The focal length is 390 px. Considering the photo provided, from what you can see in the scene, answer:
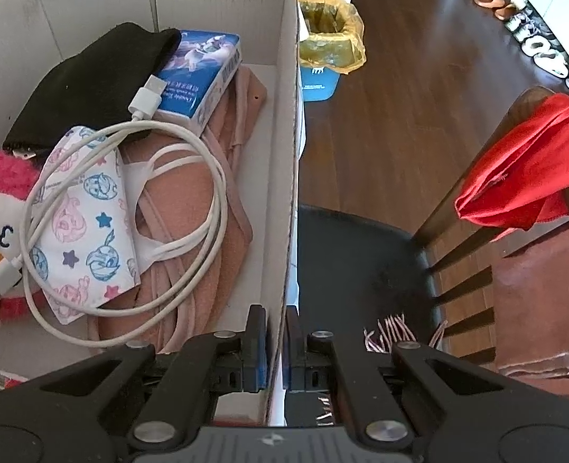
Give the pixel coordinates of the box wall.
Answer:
[288,163]

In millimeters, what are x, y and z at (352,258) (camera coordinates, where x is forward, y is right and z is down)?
(648, 113, 45)

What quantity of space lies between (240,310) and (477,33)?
6.674 feet

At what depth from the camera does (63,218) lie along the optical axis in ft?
0.582

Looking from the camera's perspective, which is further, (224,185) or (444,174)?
(444,174)

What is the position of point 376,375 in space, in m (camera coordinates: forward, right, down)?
(0.075, 0.019, 0.029)

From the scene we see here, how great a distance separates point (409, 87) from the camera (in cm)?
136.6

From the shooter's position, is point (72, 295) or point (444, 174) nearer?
point (72, 295)

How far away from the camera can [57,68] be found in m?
0.221

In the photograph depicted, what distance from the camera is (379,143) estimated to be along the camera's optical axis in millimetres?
1224

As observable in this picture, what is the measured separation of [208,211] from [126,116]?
0.241 feet

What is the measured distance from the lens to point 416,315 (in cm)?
60.8

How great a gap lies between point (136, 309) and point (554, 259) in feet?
1.198

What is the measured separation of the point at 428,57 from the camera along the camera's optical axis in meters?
1.480

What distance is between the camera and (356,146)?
1.207 m

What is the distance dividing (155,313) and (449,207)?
44.6 centimetres

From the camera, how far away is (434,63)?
146.1 centimetres

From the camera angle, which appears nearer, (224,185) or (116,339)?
(116,339)
